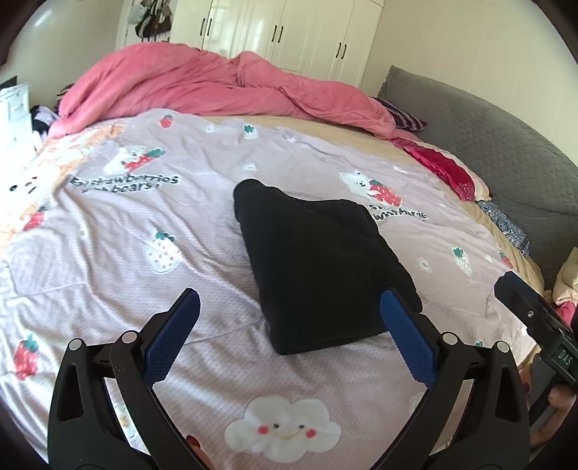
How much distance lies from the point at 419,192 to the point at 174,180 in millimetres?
662

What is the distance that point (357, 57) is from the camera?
6.887ft

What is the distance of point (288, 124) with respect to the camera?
89.6cm

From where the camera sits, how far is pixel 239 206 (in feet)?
1.009

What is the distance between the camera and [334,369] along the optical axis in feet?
0.642

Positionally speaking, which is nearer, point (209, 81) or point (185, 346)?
point (185, 346)

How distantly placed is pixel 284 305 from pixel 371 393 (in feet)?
0.453

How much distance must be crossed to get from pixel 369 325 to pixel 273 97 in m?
1.030

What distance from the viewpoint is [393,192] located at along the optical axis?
1.789 feet

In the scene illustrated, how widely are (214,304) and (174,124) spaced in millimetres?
592

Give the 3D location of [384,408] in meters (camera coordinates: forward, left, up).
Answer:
(0.161, -0.100, -0.186)

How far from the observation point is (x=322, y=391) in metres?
0.175

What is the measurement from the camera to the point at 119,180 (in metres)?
0.338

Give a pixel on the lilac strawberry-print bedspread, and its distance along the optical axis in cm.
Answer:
(108, 274), 20.8 cm

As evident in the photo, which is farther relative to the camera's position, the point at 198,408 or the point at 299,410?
the point at 299,410

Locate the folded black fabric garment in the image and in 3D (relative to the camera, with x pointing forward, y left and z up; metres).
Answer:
[318, 267], at (0.223, -0.030, -0.038)

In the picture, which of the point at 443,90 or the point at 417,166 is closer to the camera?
the point at 417,166

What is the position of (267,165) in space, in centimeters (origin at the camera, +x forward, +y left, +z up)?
(50.0, 4.9, 15.0)

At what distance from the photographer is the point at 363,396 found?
172 mm
